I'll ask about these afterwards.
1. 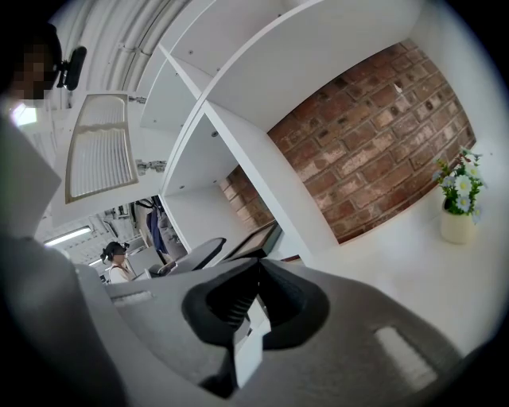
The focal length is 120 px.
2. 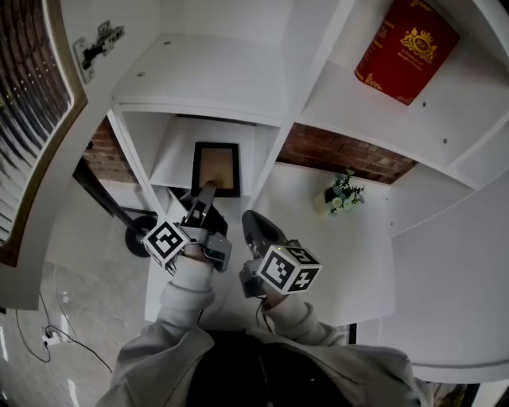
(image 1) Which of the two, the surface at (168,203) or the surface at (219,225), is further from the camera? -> the surface at (219,225)
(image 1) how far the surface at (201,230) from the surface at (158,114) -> about 0.491 m
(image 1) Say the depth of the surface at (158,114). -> about 0.338 m
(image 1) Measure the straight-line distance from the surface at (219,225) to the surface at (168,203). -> about 0.174 m
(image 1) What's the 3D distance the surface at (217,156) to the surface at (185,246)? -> about 0.260 m
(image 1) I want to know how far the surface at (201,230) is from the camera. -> about 0.332 m
